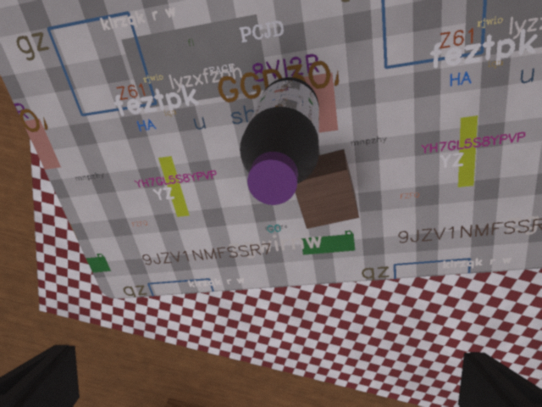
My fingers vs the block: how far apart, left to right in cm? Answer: 5.1 cm right
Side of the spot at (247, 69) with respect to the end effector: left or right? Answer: left
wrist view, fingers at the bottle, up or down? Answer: up
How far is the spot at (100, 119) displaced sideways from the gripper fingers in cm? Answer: 17.4 cm left
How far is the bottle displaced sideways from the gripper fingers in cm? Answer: 0.6 cm right
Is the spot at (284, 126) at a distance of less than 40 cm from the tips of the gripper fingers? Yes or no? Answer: yes
